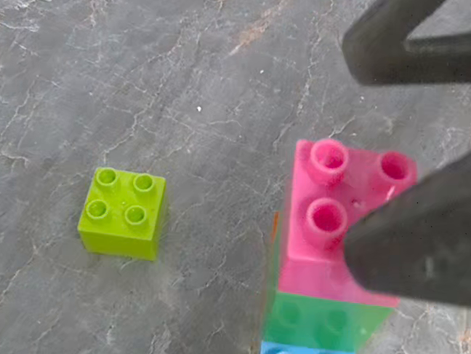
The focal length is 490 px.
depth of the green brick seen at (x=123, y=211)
Roughly 8.5 in

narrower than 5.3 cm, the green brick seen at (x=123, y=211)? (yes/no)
Yes

